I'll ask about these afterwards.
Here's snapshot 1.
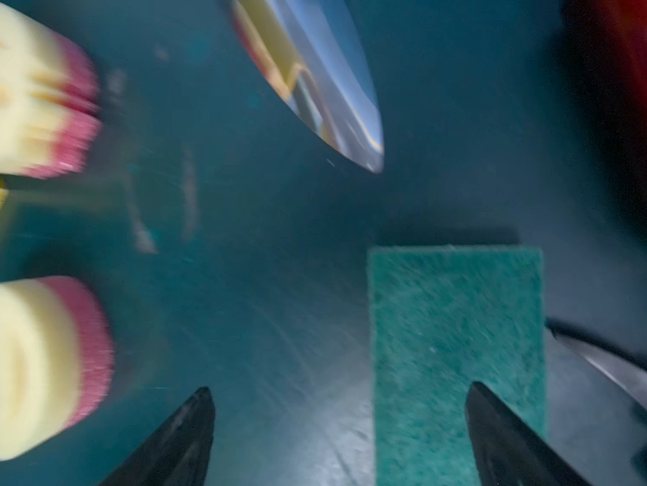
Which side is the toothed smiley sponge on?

left

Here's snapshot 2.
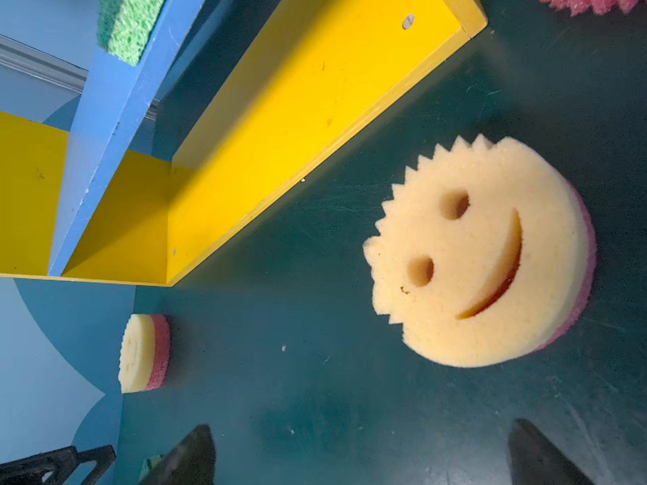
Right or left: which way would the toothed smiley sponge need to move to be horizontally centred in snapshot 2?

left

